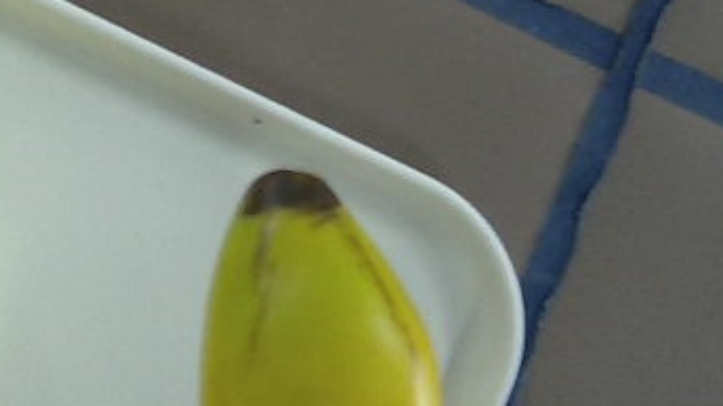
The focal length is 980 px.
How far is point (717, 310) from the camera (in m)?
0.233
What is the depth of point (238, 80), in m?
0.227
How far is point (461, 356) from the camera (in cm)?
22.2
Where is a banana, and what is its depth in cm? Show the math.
Location: (320, 373)
Edge pixels: (202, 377), (438, 377)
Size in pixels = 438 - 202 = 236 px
Physical size ≈ 3.0 cm
Depth = focal length × physical size / size in pixels = 980 × 3.0 / 236 = 12.5 cm
